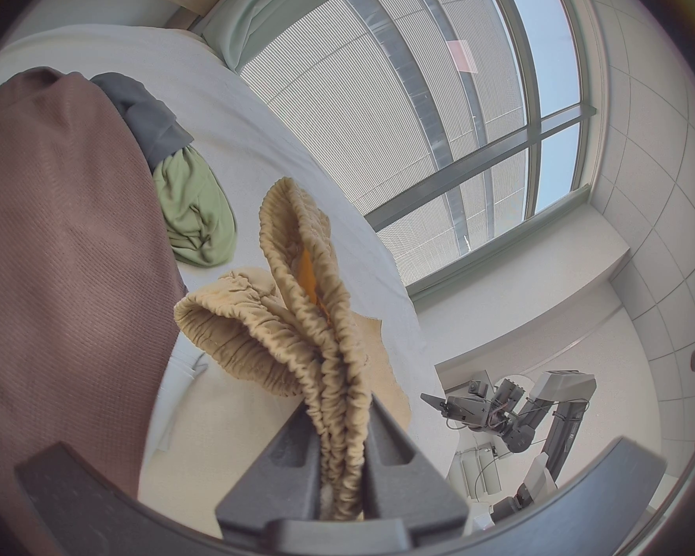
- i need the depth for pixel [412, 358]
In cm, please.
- Approx. 70.5 cm.
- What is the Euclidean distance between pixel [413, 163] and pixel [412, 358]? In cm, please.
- Approx. 127.0 cm.
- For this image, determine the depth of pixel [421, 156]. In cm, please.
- Approx. 125.9 cm.
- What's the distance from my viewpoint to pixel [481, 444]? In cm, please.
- Approx. 171.7 cm.
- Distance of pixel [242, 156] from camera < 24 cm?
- No.
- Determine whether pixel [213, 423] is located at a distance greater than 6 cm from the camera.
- Yes.
